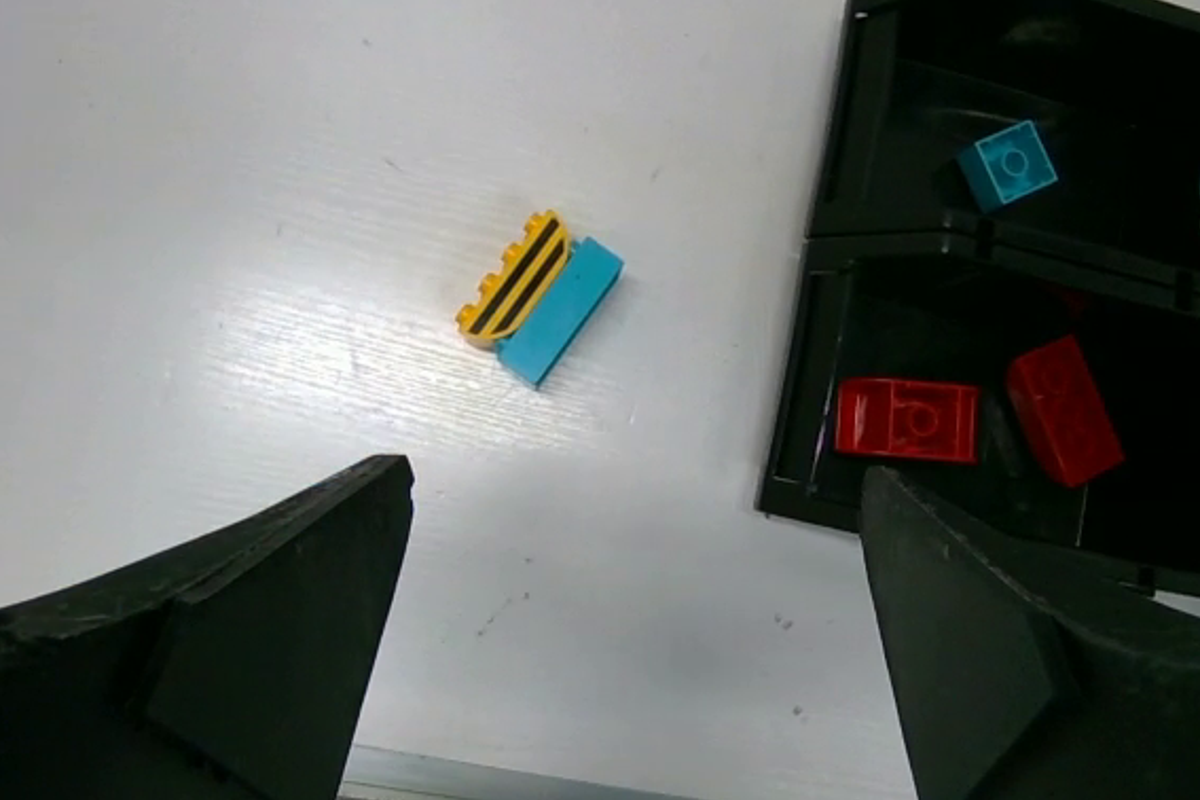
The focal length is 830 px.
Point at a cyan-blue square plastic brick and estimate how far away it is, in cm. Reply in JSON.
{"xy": [1006, 168], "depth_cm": 38.4}
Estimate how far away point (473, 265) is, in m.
0.37
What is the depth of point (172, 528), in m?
0.34
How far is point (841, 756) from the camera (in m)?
0.38
